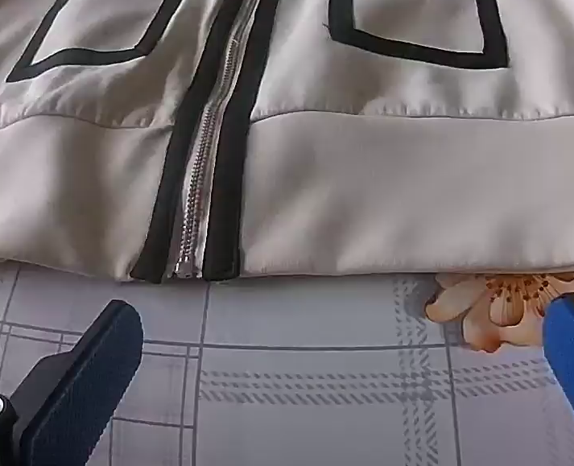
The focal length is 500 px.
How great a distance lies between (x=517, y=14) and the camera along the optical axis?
0.29m

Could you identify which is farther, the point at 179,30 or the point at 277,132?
the point at 179,30

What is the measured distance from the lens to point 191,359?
0.654 ft

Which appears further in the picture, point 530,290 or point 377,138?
point 377,138

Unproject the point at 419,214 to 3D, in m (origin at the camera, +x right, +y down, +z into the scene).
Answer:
(0.060, -0.008, 0.219)

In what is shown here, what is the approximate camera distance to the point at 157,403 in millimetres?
189

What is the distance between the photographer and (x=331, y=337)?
7.93 inches

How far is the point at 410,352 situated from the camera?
0.20 metres

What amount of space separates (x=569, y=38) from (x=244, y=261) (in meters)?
0.25

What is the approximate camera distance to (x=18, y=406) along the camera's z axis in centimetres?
7.4

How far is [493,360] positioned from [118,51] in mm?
276

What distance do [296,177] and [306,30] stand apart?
4.47 inches

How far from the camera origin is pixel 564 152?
0.724 feet

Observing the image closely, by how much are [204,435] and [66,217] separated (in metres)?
0.12

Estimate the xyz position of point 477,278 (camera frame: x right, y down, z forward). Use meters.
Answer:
(0.085, 0.022, 0.210)

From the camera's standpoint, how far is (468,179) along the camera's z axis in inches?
8.85

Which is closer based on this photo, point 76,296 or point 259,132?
point 76,296

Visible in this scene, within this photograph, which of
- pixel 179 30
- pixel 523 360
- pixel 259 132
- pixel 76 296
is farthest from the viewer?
pixel 179 30

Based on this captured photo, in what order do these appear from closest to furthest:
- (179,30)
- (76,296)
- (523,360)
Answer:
(523,360) < (76,296) < (179,30)

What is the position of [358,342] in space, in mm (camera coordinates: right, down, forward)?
(29, 45, 199)

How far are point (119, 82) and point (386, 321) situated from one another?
19.5cm

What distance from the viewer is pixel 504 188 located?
218mm

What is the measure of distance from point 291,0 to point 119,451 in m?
0.30
